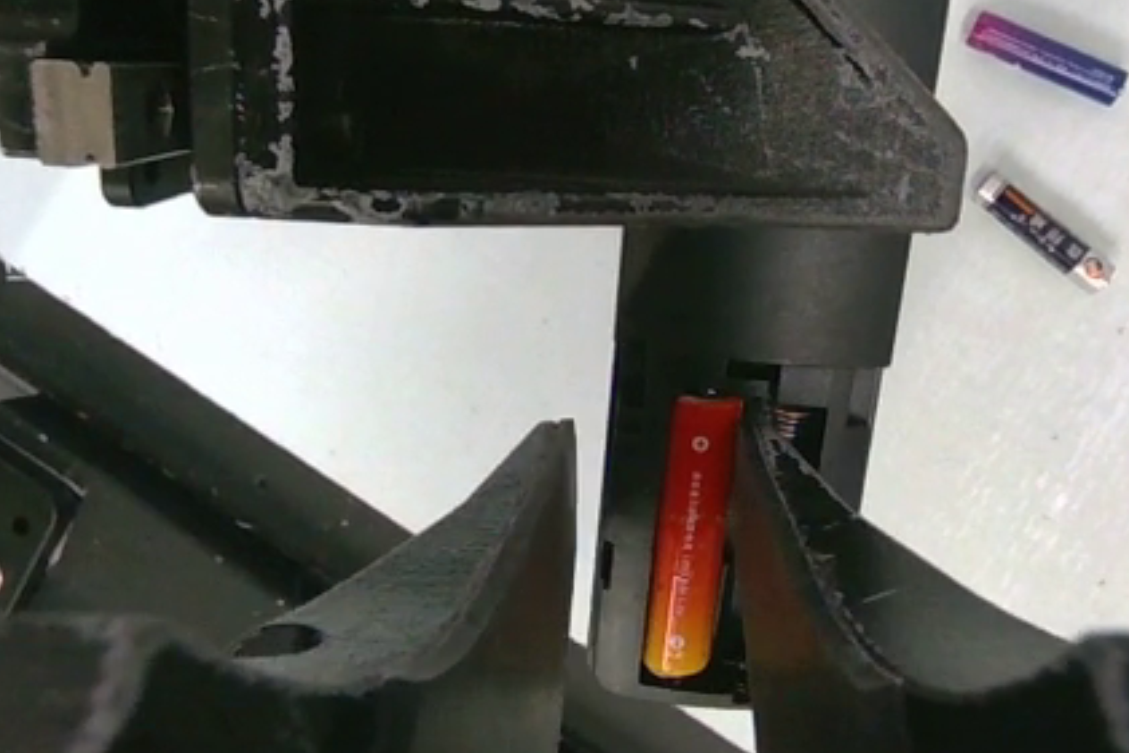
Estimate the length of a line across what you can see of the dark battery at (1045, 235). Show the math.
Physical size ≈ 4.4 cm
Edge pixels: (979, 182), (1107, 284)
Size in the image = √((1107 − 979)² + (284 − 182)²) = 164 px
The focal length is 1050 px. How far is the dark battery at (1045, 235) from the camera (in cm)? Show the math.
Depth = focal length × physical size ÷ size in the image = 1050 × 4.4 ÷ 164 = 28.2 cm
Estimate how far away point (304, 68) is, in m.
0.11
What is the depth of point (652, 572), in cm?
15.2
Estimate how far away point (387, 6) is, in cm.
11.4
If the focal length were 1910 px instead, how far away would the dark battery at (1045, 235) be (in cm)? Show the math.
Depth = focal length × physical size ÷ size in the image = 1910 × 4.4 ÷ 164 = 51.2 cm
